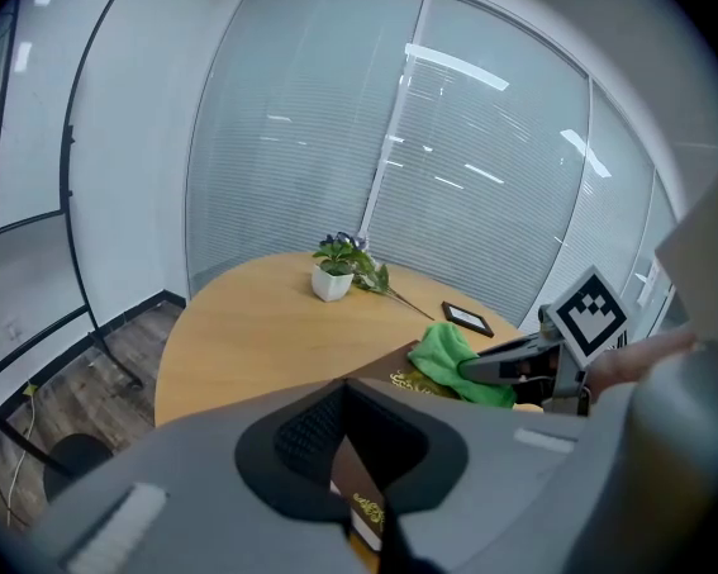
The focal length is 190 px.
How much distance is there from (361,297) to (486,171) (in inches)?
33.39

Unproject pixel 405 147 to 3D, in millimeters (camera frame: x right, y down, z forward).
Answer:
(211, -608, 721)

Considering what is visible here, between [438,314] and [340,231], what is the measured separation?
58.0cm

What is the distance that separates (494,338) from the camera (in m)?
0.492

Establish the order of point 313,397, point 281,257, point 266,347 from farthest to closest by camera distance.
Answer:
point 281,257, point 266,347, point 313,397

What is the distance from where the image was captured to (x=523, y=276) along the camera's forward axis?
890mm

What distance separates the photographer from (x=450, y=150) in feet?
2.320

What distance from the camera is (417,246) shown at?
0.878 metres

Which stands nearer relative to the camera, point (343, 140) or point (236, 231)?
point (343, 140)

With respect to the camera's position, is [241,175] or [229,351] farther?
[241,175]

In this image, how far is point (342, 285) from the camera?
1.316 ft

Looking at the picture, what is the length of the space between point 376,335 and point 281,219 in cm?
78.0

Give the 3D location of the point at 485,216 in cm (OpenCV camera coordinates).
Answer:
(60.6, -33.7, 79.9)

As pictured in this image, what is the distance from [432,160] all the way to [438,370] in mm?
866

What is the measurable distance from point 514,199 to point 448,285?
21.72 inches

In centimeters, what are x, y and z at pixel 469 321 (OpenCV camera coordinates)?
(32.5, 10.0, 52.0)

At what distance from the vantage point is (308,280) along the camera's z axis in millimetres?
473

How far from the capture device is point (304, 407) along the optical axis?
0.072 m

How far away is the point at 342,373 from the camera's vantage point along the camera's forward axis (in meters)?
0.248

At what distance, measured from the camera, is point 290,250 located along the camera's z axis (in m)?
0.918

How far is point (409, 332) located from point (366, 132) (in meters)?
0.837

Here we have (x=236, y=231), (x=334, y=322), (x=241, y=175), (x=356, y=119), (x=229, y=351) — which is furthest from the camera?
(x=236, y=231)

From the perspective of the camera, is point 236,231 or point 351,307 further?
point 236,231
